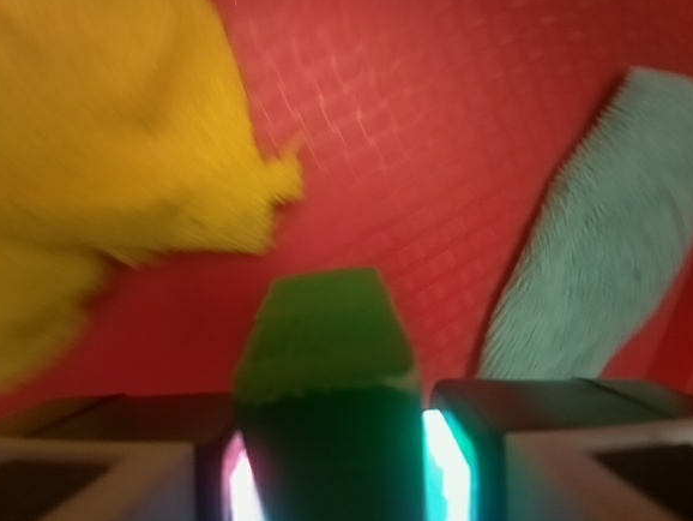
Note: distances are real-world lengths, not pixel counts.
[INFO] range the spot at 38,121 to the spot at 269,227: 5.8 cm
[INFO] farther target (the spot at 504,279, the spot at 269,227): the spot at 504,279
[INFO] the spot at 672,103 observed depth: 12.4 cm
[INFO] d(the spot at 229,15, the spot at 428,42): 5.8 cm
[INFO] range offset the spot at 229,15 behind the spot at 38,121: 2.5 cm
[INFO] the spot at 668,262 camera distance: 13.3 cm
